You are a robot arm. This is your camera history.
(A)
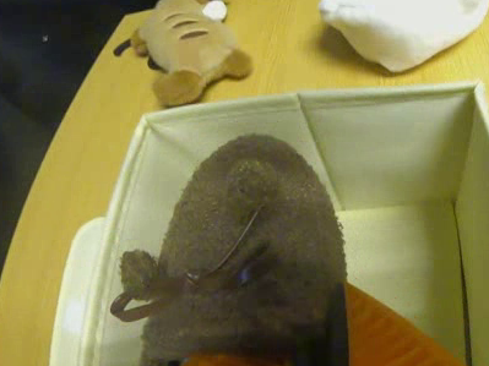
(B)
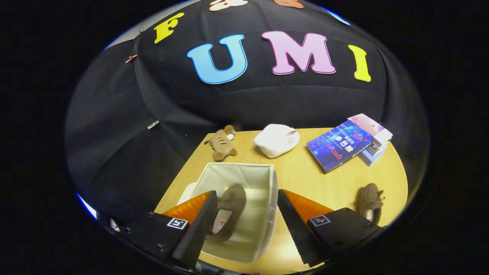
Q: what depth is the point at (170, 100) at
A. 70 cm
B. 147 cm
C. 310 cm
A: A.
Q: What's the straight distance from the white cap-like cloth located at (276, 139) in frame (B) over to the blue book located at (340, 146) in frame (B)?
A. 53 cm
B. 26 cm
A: B.
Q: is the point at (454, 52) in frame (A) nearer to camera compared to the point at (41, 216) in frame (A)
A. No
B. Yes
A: B.
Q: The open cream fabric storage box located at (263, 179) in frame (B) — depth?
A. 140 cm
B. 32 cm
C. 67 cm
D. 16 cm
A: B.
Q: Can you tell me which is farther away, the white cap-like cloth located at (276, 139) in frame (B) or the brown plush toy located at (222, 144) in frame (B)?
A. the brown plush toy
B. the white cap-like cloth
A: A.
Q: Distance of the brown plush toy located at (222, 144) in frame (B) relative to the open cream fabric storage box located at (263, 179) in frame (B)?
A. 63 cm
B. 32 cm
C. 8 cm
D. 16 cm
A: B.
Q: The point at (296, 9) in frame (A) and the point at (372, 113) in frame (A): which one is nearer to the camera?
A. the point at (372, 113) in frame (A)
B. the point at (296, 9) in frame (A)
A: A.
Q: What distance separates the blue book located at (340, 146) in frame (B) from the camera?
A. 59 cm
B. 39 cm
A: B.
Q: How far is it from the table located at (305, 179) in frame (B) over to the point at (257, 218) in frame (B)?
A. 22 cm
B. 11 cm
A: A.
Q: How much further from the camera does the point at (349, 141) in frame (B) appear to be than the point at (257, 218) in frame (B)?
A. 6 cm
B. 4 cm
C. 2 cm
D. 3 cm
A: A.
